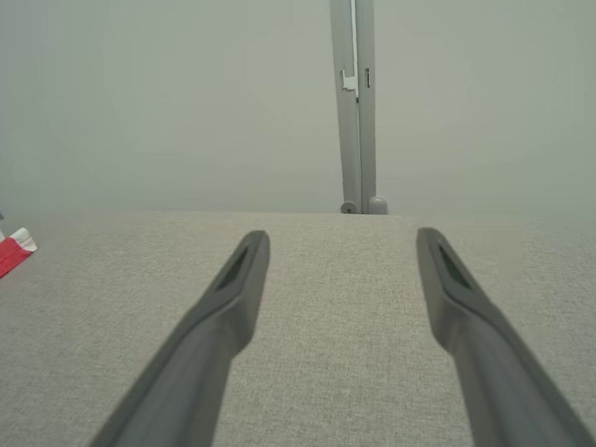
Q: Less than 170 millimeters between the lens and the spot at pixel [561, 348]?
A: No
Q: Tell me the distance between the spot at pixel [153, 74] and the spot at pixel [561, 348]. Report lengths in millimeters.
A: 793 millimeters
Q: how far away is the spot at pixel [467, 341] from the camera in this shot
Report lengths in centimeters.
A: 7.4 centimeters
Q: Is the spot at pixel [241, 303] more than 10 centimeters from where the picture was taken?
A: No
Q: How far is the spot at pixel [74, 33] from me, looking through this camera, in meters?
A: 0.752 meters
